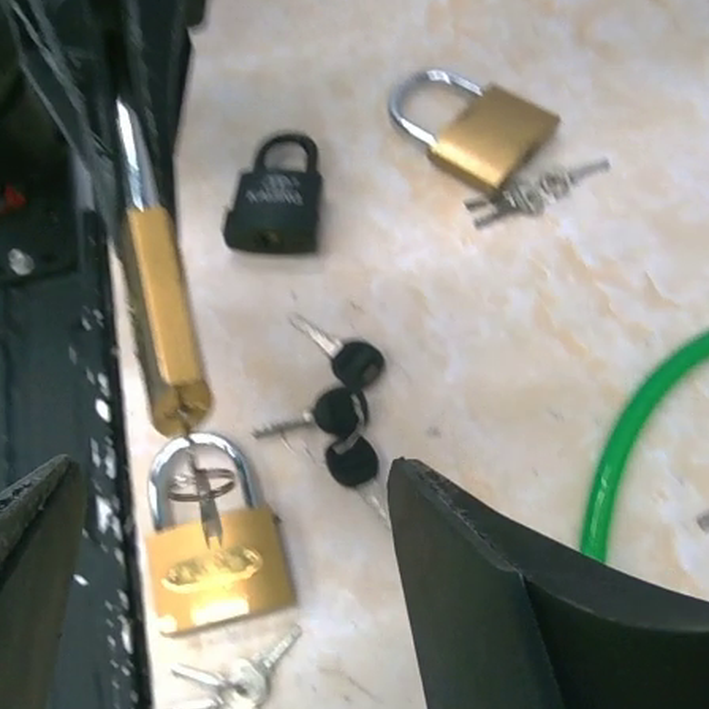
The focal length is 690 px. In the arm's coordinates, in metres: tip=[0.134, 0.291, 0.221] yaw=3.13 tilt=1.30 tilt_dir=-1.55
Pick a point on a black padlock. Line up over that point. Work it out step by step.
Black padlock: at (271, 225)
Going straight down, the gripper lands at: (300, 596)
Error right in the picture ≈ -0.010 m
Error up in the picture ≈ 0.203 m
Picture right, in the arm's axes = (cos(yaw), sin(yaw)) = (cos(3.13), sin(3.13)) = (-1.000, 0.012)
Picture up, in the arm's axes = (-sin(yaw), cos(yaw)) = (-0.012, -1.000)
Move = error right · picture right + error up · picture up = -0.010 · (-1.000, 0.012) + 0.203 · (-0.012, -1.000) = (0.008, -0.203) m
Target = tip + move = (0.134, 0.291) + (0.008, -0.203) = (0.142, 0.088) m
Distance to move = √(0.008² + (-0.203)²) = 0.203 m
Lined up before the move (within 0.02 m)? 0.203 ≥ 0.02, so no
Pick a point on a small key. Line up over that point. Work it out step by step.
Small key: at (350, 454)
Going straight down, the gripper lands at: (300, 596)
Error right in the picture ≈ 0.028 m
Error up in the picture ≈ 0.069 m
Picture right, in the arm's axes = (cos(yaw), sin(yaw)) = (cos(3.13), sin(3.13)) = (-1.000, 0.012)
Picture up, in the arm's axes = (-sin(yaw), cos(yaw)) = (-0.012, -1.000)
Move = error right · picture right + error up · picture up = 0.028 · (-1.000, 0.012) + 0.069 · (-0.012, -1.000) = (-0.029, -0.069) m
Target = tip + move = (0.134, 0.291) + (-0.029, -0.069) = (0.105, 0.222) m
Distance to move = √((-0.029)² + (-0.069)²) = 0.075 m
Lined up before the move (within 0.02 m)? 0.075 ≥ 0.02, so no
